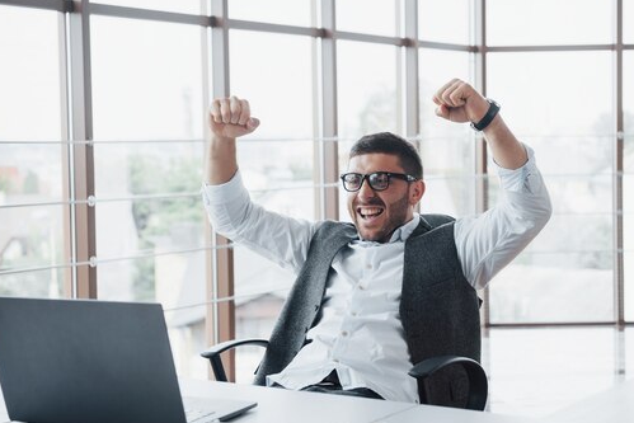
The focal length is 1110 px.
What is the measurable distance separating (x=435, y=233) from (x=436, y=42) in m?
3.97

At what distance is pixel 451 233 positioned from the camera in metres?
2.83

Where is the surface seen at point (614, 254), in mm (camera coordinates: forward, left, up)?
(7049, -1889, -274)

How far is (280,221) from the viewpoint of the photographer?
120 inches

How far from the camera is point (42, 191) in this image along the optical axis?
452cm

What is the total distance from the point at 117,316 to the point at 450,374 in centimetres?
111

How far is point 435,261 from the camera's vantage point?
2.76 m

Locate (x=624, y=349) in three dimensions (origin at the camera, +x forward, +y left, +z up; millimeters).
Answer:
(6140, -1704, -768)

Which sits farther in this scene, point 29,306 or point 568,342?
point 568,342

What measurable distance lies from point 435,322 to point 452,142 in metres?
4.49

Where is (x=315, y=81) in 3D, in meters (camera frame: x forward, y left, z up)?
(5.90, 0.01, 0.69)

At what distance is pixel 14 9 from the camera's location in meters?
4.33

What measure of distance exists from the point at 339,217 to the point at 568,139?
1.93 metres

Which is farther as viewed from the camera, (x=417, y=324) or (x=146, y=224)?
(x=146, y=224)

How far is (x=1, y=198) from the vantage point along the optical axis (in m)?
4.41

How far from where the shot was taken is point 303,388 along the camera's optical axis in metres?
2.63

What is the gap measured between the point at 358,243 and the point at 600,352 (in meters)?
3.56

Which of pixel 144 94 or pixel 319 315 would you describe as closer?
pixel 319 315

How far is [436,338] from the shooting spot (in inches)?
106

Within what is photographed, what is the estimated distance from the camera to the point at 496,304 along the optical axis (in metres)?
7.04

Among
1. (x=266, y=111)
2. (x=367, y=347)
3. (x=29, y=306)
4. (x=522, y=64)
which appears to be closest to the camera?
(x=29, y=306)

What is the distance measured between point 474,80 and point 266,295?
2328 mm

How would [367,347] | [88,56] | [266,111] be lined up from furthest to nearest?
[266,111]
[88,56]
[367,347]
